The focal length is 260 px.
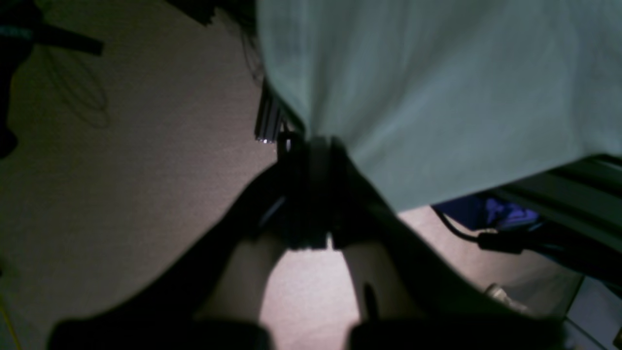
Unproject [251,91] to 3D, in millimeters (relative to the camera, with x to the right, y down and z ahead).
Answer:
(-203, -271, 830)

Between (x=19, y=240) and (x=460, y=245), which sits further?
(x=460, y=245)

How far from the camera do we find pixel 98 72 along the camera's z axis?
2.278ft

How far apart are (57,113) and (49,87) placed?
0.067 m

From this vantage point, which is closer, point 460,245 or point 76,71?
point 76,71

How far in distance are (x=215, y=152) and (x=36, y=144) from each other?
0.459 meters

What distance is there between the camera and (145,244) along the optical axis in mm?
874

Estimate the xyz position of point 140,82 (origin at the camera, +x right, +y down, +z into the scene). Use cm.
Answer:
(-49.0, -26.6, 73.1)

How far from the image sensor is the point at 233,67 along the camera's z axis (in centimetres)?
79.2

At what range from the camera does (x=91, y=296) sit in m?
0.876

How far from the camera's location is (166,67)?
2.426ft

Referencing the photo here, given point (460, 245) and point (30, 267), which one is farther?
point (460, 245)

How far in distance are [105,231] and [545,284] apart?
243.7 centimetres

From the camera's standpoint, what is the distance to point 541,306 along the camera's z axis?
181.4 cm

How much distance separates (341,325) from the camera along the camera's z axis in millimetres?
1242

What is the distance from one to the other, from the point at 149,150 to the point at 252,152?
12.02 inches

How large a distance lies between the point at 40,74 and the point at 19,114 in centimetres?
12.2

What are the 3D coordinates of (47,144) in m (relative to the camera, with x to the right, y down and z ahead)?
(-0.734, -0.091, 0.708)

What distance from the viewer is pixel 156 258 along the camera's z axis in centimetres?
90.0

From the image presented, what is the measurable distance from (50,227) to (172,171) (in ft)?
1.256

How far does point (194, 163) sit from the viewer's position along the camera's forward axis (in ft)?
2.760
